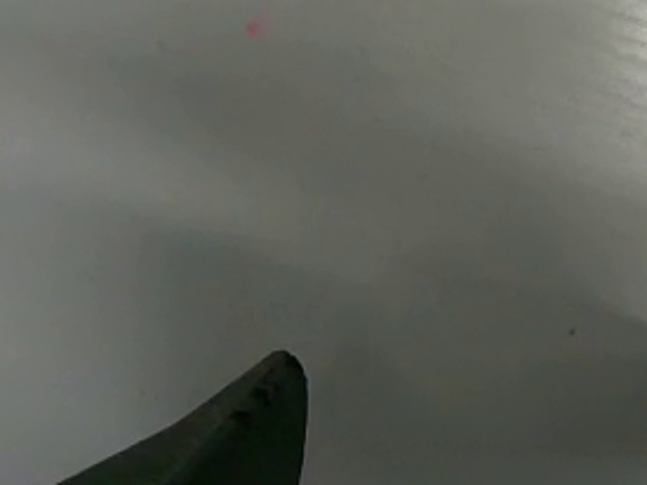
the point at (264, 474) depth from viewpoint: 125 mm
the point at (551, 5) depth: 140 mm
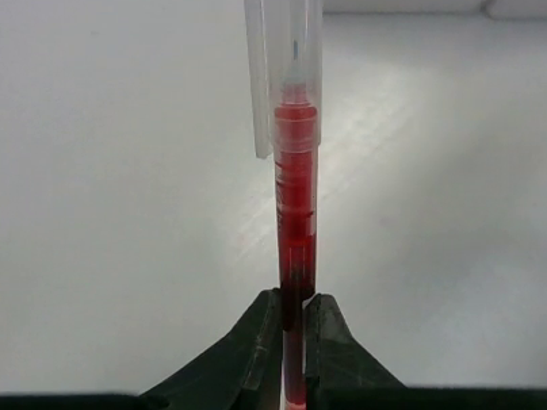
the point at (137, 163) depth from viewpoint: 388 mm
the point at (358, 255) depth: 394 mm
